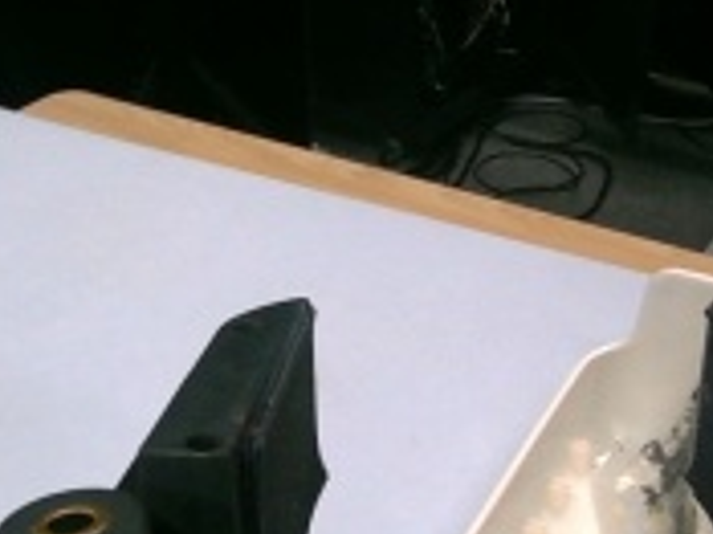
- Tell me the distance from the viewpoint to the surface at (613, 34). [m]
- 1.723 m
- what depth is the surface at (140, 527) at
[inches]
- 2.6 in
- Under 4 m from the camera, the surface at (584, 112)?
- Yes
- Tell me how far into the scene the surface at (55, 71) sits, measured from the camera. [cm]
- 158.7 cm
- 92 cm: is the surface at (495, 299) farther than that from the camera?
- No
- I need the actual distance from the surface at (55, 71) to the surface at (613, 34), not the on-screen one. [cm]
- 102.7 cm
